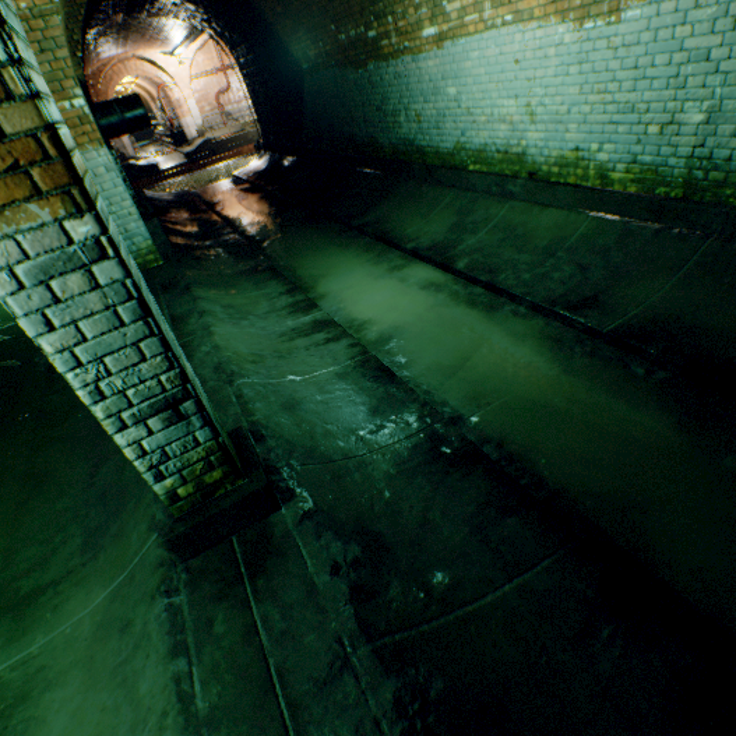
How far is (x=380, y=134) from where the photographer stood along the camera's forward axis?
8.56m

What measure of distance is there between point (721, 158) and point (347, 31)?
673 centimetres

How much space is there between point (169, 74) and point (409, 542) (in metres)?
30.7

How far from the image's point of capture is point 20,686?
249 cm

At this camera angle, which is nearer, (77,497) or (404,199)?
(77,497)

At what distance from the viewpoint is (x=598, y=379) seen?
11.8 ft

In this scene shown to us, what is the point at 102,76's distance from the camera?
2324 cm

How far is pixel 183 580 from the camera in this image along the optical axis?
2.40 metres

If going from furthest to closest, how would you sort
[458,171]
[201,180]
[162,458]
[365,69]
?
[201,180] → [365,69] → [458,171] → [162,458]

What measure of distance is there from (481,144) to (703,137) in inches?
117

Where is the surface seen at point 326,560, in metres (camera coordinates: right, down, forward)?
(-0.22, 0.99, 2.30)

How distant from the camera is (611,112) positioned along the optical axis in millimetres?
4477

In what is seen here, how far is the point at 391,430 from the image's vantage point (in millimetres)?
3433

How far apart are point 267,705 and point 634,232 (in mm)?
4949

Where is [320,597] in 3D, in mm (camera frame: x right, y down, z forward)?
(-229, 1103, 2154)

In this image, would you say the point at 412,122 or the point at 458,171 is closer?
the point at 458,171

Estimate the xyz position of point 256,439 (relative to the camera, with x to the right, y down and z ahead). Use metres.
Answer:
(-0.80, 0.51, 3.20)

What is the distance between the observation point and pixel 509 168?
603 centimetres

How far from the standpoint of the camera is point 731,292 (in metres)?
3.66

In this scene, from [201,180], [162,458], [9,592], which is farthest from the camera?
[201,180]

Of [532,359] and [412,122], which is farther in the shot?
[412,122]

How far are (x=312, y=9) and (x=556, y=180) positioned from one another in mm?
6343

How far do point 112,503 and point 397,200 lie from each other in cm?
652
